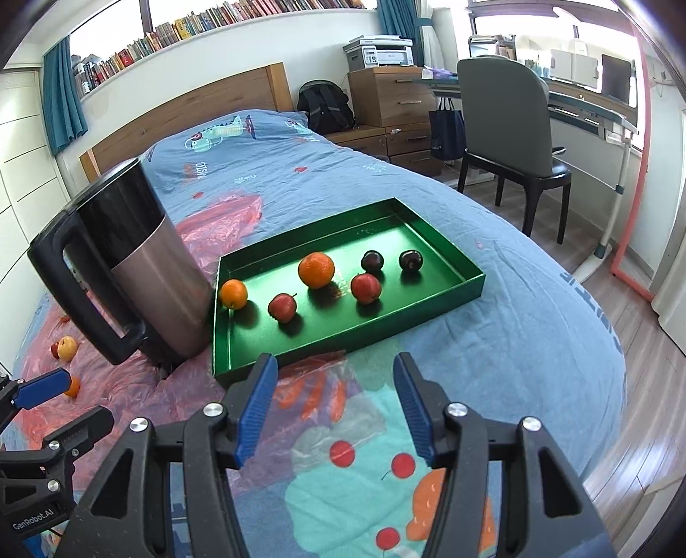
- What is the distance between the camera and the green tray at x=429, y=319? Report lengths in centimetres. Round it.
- 27 cm
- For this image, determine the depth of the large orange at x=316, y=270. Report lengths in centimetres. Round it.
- 31 cm
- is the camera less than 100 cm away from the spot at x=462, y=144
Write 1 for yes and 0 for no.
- 0
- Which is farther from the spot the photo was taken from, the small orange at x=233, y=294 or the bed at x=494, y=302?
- The small orange
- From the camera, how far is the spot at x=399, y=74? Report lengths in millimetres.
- 1312 mm
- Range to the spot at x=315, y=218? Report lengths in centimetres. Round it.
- 47 cm
